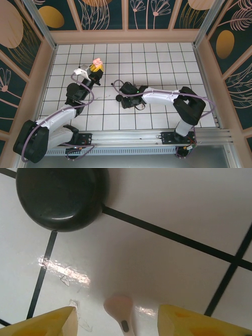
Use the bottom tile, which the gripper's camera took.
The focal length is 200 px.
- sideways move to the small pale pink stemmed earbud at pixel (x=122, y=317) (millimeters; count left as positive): -3
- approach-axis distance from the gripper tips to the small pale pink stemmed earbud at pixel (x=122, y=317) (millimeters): 13
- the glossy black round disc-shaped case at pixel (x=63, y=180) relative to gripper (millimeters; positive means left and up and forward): 26, 56, 31
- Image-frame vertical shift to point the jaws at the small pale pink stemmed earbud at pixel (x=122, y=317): down
